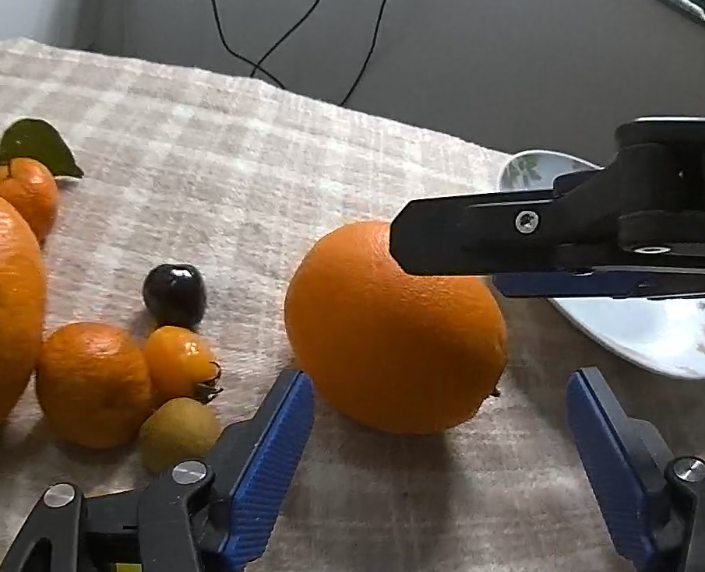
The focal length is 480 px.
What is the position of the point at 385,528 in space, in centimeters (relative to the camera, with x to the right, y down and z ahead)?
(0.8, 7.9, 14.2)

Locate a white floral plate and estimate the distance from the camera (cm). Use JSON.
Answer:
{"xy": [655, 338], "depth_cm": 23.3}

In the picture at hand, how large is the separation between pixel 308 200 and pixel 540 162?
149 mm

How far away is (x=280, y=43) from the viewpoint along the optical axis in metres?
0.514

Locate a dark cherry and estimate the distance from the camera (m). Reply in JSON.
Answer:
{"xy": [174, 293], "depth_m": 0.164}

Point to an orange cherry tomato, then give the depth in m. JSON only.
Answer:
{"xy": [181, 362], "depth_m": 0.147}

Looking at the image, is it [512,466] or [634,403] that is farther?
[634,403]

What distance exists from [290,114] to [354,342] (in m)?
0.200

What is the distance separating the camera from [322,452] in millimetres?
157

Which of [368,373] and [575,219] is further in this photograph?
[368,373]

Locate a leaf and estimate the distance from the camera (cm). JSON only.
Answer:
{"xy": [37, 148], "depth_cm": 17.4}

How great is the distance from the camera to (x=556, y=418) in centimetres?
19.2

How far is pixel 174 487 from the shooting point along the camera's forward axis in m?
0.081

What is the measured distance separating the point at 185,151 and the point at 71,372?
0.493 ft

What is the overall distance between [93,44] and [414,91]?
0.446 m

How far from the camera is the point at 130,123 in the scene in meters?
0.237

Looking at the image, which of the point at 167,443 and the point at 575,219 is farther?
the point at 167,443

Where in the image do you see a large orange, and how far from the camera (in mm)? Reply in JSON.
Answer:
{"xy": [394, 328], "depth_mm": 130}

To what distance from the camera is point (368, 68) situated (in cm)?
56.2

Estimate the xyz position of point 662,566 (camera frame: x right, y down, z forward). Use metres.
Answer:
(0.048, 0.048, 0.057)

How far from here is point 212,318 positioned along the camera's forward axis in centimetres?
18.1

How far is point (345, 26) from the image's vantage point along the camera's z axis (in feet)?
1.669
